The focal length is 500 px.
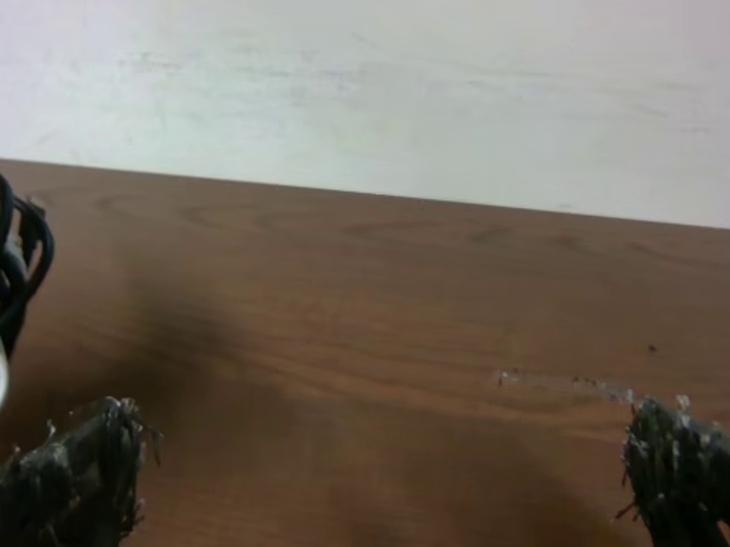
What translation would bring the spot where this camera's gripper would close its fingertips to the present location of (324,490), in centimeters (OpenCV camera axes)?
(-2.3, 8.3, 17.2)

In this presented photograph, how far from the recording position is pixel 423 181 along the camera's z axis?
23.03 inches

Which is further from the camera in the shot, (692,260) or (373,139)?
(373,139)

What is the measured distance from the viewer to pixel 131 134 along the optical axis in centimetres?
63.8

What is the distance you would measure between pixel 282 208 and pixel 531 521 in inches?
16.51

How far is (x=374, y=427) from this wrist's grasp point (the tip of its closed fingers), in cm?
21.7

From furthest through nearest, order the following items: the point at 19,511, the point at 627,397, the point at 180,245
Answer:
the point at 180,245, the point at 627,397, the point at 19,511

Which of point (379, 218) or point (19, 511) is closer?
point (19, 511)

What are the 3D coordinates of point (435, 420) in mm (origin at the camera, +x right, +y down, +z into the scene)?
(44, 92, 308)

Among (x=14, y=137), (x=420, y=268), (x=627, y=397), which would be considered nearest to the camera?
(x=627, y=397)

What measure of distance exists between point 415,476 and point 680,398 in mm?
191

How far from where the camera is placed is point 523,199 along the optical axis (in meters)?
0.570

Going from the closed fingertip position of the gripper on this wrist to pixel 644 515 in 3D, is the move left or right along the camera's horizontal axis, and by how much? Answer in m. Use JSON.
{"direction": "right", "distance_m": 0.050}

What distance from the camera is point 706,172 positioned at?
1.692 feet

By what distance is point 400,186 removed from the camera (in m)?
0.593

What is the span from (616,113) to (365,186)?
285 mm

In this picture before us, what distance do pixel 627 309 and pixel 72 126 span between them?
0.691m

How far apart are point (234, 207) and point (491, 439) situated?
15.73 inches

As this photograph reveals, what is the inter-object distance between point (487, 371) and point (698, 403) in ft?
0.453

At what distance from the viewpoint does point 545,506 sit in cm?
25.9

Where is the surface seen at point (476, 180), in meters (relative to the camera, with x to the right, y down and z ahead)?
(0.130, -0.109, 0.571)

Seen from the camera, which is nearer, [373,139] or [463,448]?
[463,448]

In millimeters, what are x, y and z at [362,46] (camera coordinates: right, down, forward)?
(-2, -245, 528)

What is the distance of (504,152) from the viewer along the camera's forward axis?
54.9 centimetres

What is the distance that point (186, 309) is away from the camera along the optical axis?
40.5 centimetres

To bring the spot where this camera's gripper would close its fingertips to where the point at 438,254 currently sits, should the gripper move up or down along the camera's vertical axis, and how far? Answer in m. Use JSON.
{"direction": "up", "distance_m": 0.053}

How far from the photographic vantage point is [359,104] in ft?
1.832
